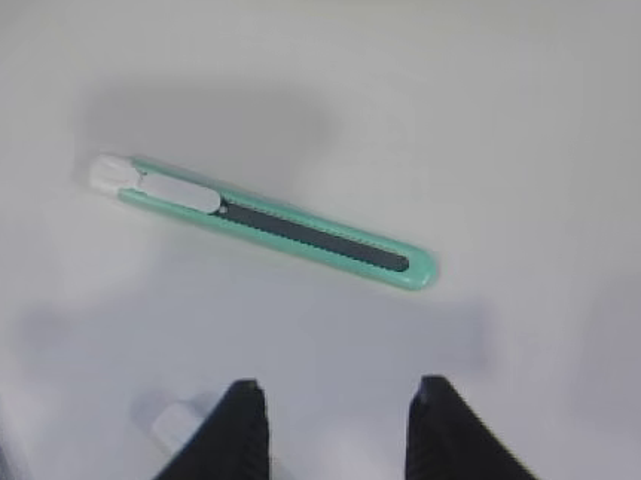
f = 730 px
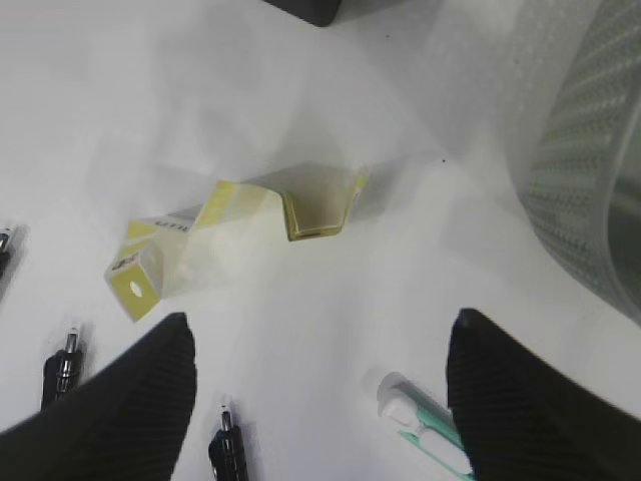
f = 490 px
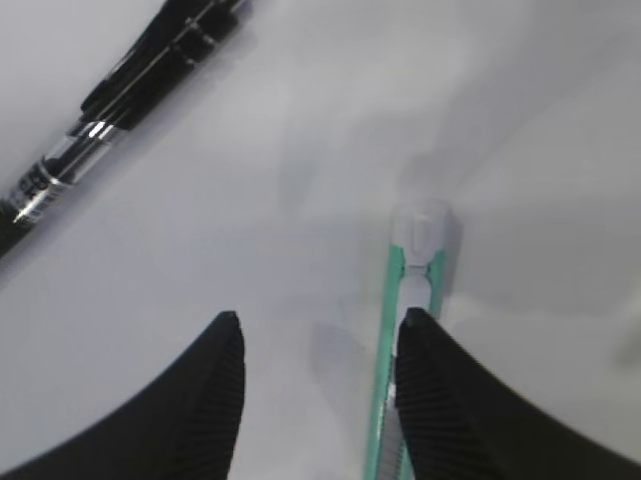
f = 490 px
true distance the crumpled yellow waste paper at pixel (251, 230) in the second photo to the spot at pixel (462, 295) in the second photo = 3.9 inches
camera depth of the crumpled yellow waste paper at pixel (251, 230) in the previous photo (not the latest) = 8.8 inches
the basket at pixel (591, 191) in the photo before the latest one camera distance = 5.4 inches
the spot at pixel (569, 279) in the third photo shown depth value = 5.8 inches
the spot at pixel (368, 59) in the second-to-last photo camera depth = 8.5 inches
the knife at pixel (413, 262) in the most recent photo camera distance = 5.4 inches
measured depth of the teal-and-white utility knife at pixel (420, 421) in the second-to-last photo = 8.5 inches
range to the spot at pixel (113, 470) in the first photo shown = 9.7 inches
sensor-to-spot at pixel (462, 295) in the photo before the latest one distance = 8.7 inches
